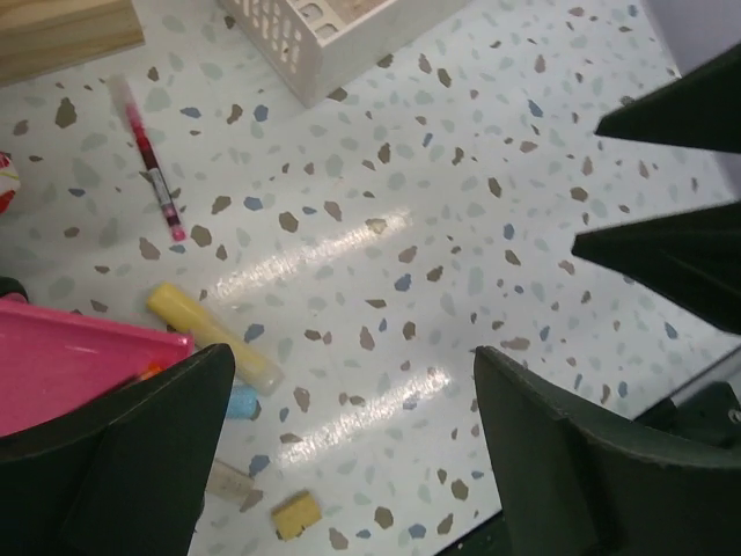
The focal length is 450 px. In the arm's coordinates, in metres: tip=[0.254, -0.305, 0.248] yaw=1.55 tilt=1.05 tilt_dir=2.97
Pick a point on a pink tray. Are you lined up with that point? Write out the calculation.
Pink tray: pixel (63, 359)
Going straight down, the gripper lands at: (290, 362)
Offset right in the picture ≈ -0.123 m
Offset up in the picture ≈ -0.001 m
Picture right, in the arm's axes = (cos(yaw), sin(yaw)) = (cos(1.55), sin(1.55)) = (0.021, 1.000)
Picture up, in the arm's axes = (-sin(yaw), cos(yaw)) = (-1.000, 0.021)
Move = offset right × picture right + offset up × picture up = -0.123 × (0.021, 1.000) + (-0.001) × (-1.000, 0.021) = (-0.002, -0.123) m
Target = tip + move = (0.254, -0.305) + (-0.002, -0.123) = (0.252, -0.428) m
Length of the move = √((-0.002)² + (-0.123)²) = 0.123 m
Lined up (within 0.02 m)? 0.123 ≥ 0.02, so no
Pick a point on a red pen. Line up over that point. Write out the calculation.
Red pen: pixel (119, 89)
Going straight down, the gripper lands at: (290, 362)
Offset right in the picture ≈ -0.147 m
Offset up in the picture ≈ 0.215 m
Picture right, in the arm's axes = (cos(yaw), sin(yaw)) = (cos(1.55), sin(1.55)) = (0.021, 1.000)
Picture up, in the arm's axes = (-sin(yaw), cos(yaw)) = (-1.000, 0.021)
Move = offset right × picture right + offset up × picture up = -0.147 × (0.021, 1.000) + 0.215 × (-1.000, 0.021) = (-0.218, -0.142) m
Target = tip + move = (0.254, -0.305) + (-0.218, -0.142) = (0.036, -0.447) m
Length of the move = √((-0.218)² + (-0.142)²) = 0.260 m
Already lined up (within 0.02 m)? 0.260 ≥ 0.02, so no
